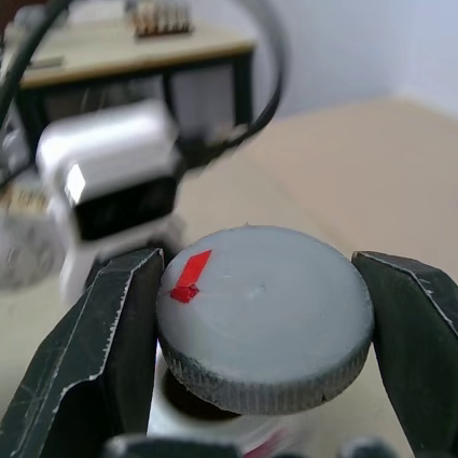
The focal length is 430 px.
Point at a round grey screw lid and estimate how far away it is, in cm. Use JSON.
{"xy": [266, 310], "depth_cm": 8.7}
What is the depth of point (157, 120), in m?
0.155
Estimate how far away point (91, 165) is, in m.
0.144
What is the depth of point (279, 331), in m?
0.083
